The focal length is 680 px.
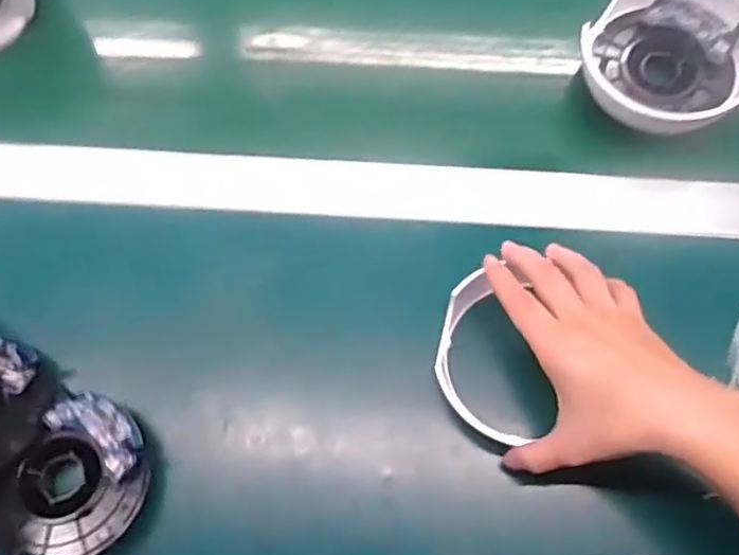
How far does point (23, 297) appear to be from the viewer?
1.555 feet

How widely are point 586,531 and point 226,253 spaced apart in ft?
0.969

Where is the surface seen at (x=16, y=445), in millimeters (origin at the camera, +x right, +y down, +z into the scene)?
(-213, 102, 407)

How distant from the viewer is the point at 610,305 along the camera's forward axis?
376mm

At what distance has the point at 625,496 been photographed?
39.9cm

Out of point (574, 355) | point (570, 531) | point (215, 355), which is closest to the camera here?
point (574, 355)

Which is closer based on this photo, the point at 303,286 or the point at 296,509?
the point at 296,509

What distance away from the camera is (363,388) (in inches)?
17.22

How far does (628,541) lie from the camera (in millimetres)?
392

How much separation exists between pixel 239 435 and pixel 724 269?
342mm

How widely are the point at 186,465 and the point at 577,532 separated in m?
0.249

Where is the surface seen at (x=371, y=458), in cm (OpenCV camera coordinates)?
(0.1, 11.5, 41.7)

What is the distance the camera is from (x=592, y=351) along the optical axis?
0.349 m

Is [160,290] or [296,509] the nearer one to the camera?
[296,509]

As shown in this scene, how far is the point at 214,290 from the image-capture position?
46.1 centimetres

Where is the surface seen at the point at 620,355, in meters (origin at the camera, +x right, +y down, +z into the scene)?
(0.131, 0.041, 0.346)

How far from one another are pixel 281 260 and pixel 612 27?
28.9 centimetres

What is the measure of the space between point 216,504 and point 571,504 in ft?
0.729

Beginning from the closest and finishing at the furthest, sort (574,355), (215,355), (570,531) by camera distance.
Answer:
(574,355), (570,531), (215,355)

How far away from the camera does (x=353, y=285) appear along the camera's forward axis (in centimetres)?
46.2

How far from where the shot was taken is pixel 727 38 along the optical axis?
47.3 centimetres

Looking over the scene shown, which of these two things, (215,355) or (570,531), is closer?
(570,531)

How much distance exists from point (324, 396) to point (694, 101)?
12.97 inches
